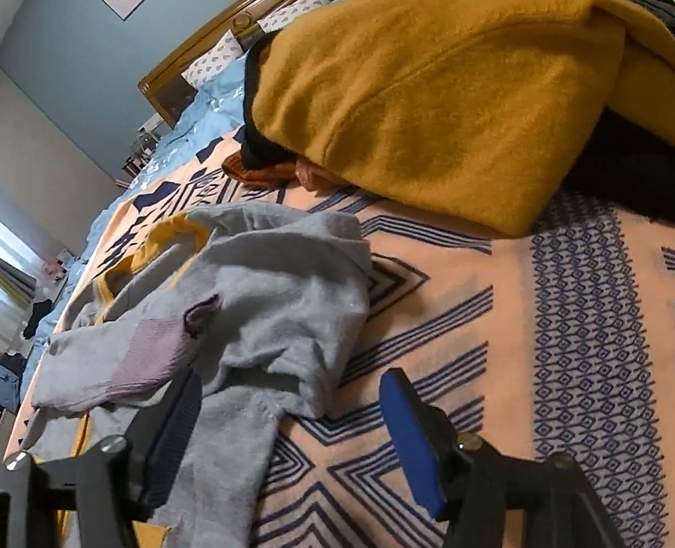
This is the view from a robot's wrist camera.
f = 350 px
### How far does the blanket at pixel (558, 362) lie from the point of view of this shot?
In this image, the depth of the blanket at pixel (558, 362) is roughly 123 mm.

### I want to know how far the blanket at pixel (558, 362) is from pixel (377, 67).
Going straight from the blanket at pixel (558, 362) to pixel (377, 67) covers 190 mm.

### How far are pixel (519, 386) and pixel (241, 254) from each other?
A string stretched from pixel (519, 386) to pixel (241, 254) would measure 181 mm.

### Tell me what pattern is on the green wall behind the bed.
The wall is plain blue-grey, not green

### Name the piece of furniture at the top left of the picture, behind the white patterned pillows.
A wooden headboard

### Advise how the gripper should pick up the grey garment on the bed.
Pinch a raised fold and lift gently

